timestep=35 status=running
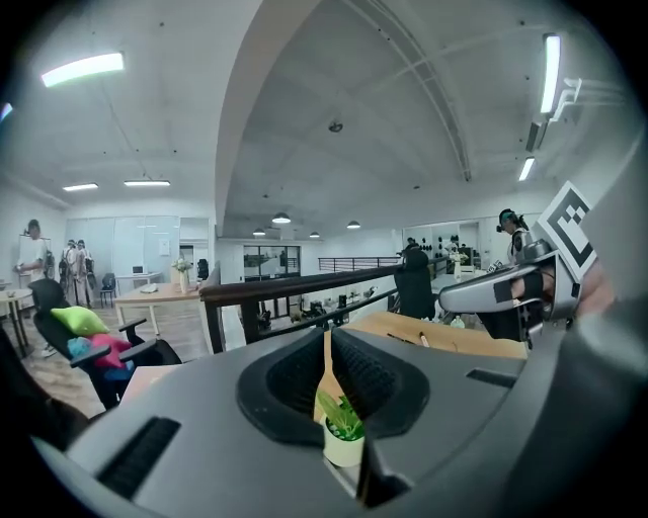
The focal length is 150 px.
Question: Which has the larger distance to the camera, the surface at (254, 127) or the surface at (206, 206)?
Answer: The surface at (206, 206)

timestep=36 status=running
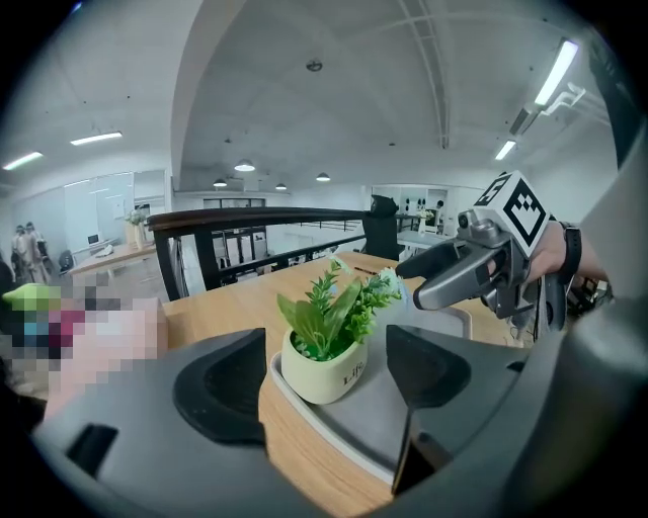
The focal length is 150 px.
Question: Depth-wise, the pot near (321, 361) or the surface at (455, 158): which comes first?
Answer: The pot near (321, 361)

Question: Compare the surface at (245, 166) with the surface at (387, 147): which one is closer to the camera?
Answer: The surface at (245, 166)

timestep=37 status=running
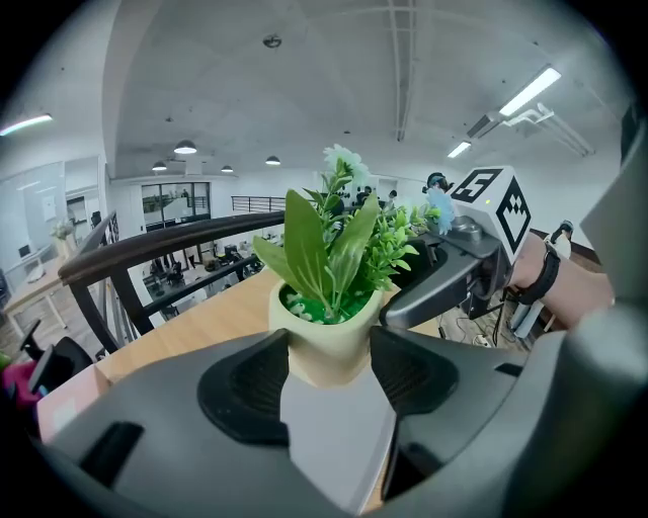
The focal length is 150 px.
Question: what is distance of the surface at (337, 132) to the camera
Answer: 4.53 m

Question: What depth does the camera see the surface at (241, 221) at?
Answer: 0.64 m

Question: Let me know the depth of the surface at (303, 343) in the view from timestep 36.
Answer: 0.16 m

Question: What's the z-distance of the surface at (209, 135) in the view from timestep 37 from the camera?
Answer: 3.69 m

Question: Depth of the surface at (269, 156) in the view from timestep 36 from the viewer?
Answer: 5.35 m

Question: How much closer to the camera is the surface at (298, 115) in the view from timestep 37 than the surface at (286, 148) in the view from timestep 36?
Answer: 1.39 m

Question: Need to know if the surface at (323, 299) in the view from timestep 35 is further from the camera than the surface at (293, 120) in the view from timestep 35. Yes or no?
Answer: Yes

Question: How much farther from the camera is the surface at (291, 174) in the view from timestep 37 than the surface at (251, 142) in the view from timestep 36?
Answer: 1.77 m

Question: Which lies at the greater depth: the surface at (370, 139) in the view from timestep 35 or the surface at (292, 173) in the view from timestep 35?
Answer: The surface at (292, 173) in the view from timestep 35

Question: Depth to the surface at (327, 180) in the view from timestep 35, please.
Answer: 4.66 m

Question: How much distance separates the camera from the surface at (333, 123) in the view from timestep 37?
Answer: 3.92 m

